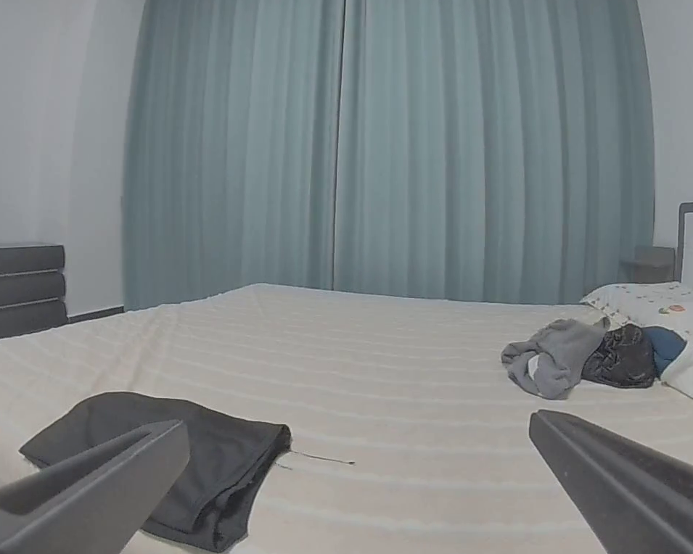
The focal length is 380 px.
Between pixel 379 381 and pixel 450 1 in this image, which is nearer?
pixel 379 381

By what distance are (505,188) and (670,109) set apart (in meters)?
0.922

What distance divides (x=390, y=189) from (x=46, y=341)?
62.79 inches

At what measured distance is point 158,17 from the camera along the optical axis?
221.5cm

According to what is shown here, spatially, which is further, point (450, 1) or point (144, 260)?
point (144, 260)

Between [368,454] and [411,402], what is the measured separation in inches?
6.86

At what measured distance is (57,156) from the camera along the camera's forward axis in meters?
2.018

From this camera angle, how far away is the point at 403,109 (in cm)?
181.2

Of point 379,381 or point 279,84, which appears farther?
point 279,84

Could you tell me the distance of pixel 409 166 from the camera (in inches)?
72.65

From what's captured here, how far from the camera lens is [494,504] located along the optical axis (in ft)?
1.252

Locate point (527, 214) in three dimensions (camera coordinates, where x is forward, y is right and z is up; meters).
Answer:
(1.719, 0.894, 0.295)

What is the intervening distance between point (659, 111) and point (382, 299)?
1.669 meters

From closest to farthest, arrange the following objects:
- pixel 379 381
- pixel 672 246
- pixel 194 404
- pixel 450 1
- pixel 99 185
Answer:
1. pixel 194 404
2. pixel 379 381
3. pixel 672 246
4. pixel 450 1
5. pixel 99 185

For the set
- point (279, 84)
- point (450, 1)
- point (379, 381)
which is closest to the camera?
point (379, 381)

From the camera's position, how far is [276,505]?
15.06 inches

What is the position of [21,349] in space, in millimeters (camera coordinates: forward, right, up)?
(683, -726, -180)

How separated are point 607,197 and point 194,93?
2502 millimetres

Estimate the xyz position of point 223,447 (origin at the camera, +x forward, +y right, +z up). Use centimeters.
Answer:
(45.1, -15.5, -21.9)

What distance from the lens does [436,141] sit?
1.790 metres

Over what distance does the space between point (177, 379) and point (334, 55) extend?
1884 millimetres

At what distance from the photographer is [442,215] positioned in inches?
72.07

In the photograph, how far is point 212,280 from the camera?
89.07 inches
